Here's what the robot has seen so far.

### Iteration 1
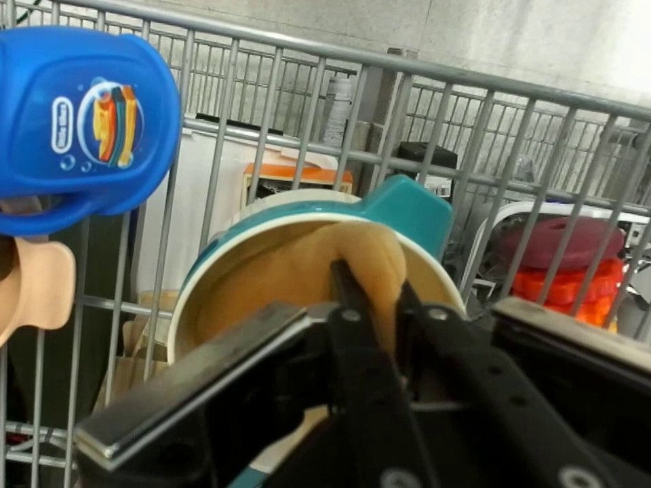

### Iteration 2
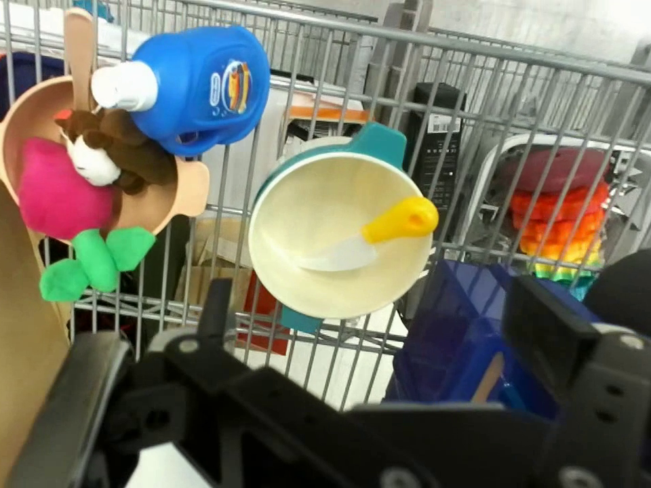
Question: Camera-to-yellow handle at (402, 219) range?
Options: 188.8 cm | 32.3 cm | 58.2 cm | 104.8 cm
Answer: 32.3 cm

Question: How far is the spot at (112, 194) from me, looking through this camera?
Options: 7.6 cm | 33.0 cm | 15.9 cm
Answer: 33.0 cm

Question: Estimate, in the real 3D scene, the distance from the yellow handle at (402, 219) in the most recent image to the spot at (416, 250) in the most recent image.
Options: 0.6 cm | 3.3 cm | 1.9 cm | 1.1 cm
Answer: 3.3 cm

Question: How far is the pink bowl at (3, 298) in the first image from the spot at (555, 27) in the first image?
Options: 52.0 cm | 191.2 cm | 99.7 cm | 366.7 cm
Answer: 99.7 cm

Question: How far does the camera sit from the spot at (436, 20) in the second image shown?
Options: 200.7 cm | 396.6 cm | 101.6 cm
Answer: 101.6 cm

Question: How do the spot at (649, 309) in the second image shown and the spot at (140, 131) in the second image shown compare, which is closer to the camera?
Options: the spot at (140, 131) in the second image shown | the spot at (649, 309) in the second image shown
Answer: the spot at (140, 131) in the second image shown

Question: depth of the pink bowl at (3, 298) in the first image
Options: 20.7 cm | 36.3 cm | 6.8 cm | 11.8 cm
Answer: 20.7 cm

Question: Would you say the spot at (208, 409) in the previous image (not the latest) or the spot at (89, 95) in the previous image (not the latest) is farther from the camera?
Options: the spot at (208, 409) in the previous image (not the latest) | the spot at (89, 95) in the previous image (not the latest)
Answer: the spot at (89, 95) in the previous image (not the latest)

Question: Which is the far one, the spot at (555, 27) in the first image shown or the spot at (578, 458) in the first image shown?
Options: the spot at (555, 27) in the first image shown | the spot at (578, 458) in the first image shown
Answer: the spot at (555, 27) in the first image shown

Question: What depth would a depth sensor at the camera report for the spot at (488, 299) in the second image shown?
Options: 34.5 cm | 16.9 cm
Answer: 34.5 cm

